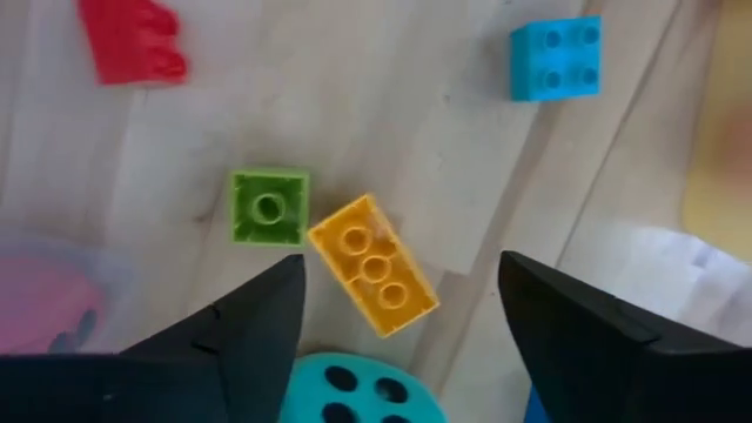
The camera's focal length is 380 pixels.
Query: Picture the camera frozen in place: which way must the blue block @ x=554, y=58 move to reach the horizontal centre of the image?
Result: left
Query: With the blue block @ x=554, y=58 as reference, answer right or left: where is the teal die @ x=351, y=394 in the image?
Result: left
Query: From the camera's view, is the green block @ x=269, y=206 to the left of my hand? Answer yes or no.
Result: yes
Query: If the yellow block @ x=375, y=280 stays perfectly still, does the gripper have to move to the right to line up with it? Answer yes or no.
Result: no
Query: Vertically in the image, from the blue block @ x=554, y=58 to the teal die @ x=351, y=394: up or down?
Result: down
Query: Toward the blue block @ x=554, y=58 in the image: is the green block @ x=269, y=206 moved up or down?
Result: up
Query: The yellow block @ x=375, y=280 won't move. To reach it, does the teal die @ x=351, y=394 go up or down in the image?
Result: up
